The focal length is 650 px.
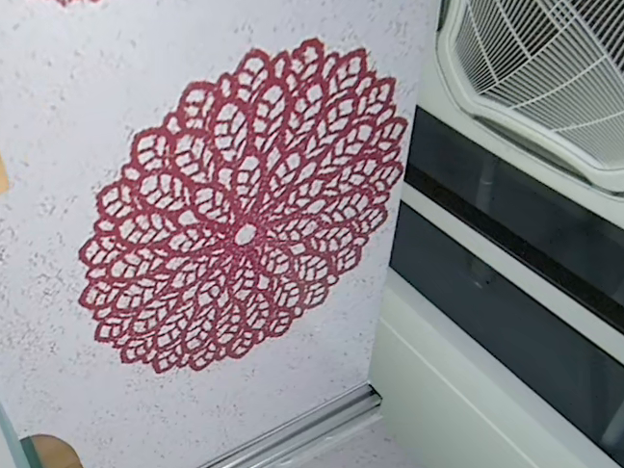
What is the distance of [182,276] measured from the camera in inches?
25.83

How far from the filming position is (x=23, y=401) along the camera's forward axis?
2.022 feet

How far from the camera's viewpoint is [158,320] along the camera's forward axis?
0.668 m

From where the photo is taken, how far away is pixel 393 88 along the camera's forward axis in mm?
683

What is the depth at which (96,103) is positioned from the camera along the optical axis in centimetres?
49.5

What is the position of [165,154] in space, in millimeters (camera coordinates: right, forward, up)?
(-126, 560, 66)

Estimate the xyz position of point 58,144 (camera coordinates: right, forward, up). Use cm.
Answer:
(-19.8, 49.1, 7.0)

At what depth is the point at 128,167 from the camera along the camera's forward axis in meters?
0.542

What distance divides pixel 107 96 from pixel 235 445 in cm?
54.8

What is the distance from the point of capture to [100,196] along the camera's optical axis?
1.772ft

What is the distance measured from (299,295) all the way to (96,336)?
0.823ft

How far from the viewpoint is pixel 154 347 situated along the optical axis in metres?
0.690

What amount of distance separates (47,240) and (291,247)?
0.923ft

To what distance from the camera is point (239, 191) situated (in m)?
0.637

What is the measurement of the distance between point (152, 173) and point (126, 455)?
38.3cm

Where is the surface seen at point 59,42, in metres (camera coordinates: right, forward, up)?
(-0.179, 0.451, 0.132)
